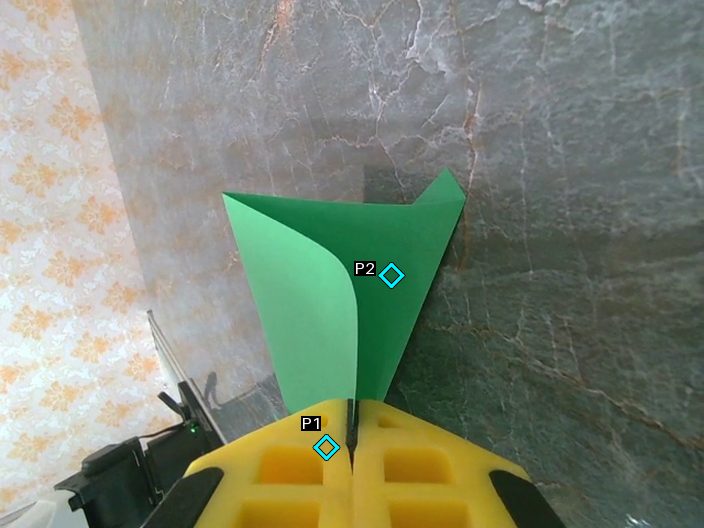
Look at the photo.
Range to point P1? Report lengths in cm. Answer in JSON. {"result_cm": 7.0}
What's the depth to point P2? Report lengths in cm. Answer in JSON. {"result_cm": 10.5}
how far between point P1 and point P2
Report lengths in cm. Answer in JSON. {"result_cm": 4.6}
